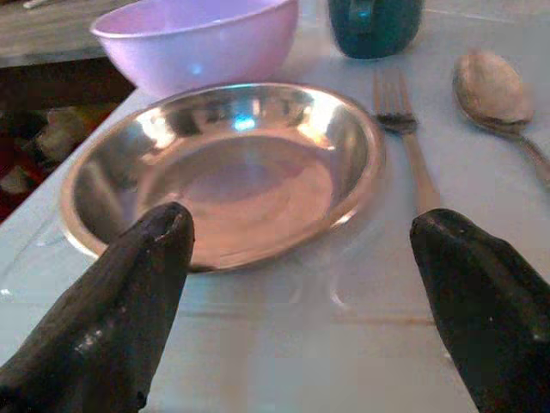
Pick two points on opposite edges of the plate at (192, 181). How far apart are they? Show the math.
True span ~ 13.9 cm
Endpoints: (60, 198), (381, 157)
Span in the image = sqrt((381 - 60)**2 + (198 - 157)**2) = 324 px
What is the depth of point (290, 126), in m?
0.212
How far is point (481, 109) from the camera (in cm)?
20.3
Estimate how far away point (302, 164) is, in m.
0.192
